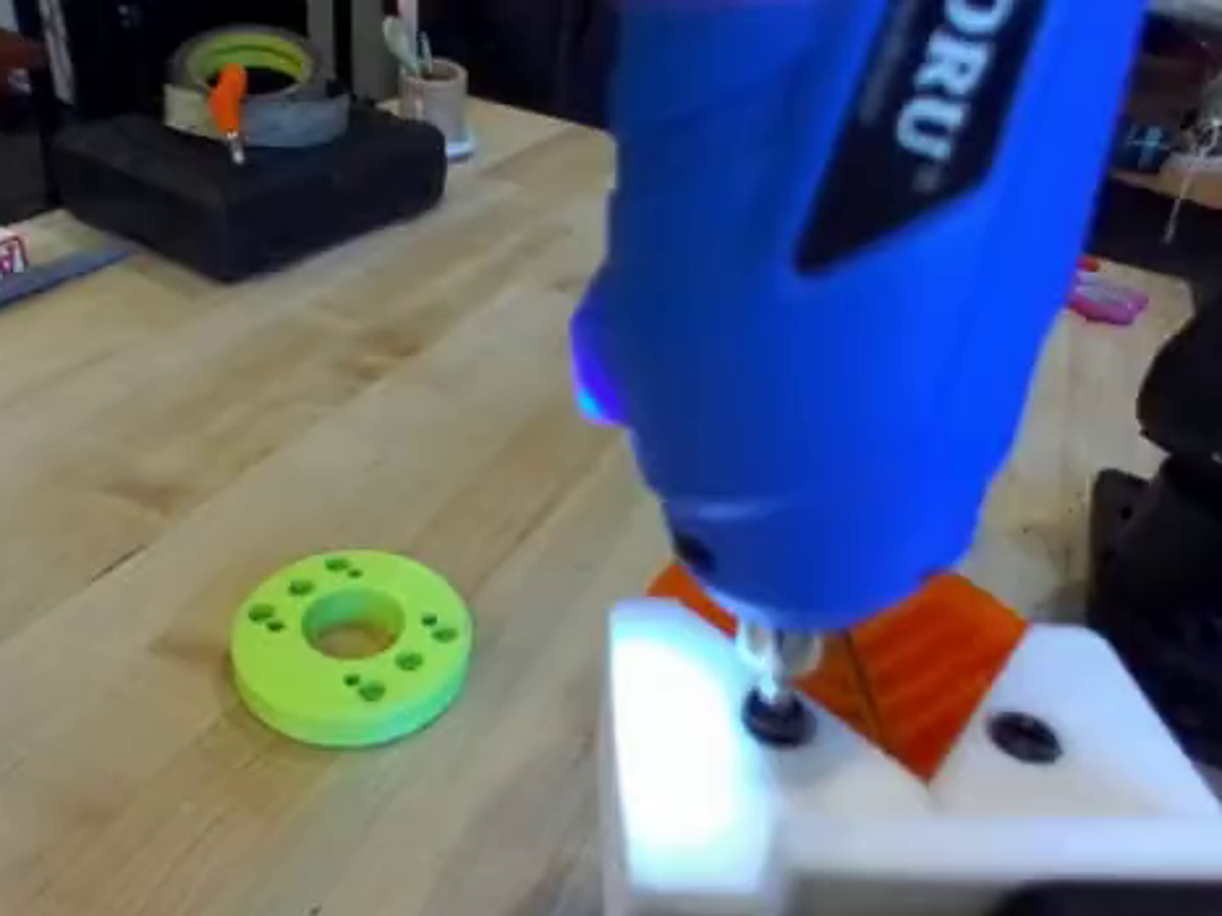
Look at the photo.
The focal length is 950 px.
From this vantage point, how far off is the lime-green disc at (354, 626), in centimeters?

I'd estimate 37.7 centimeters.

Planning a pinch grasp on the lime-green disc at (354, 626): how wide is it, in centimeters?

Just about 8.6 centimeters.

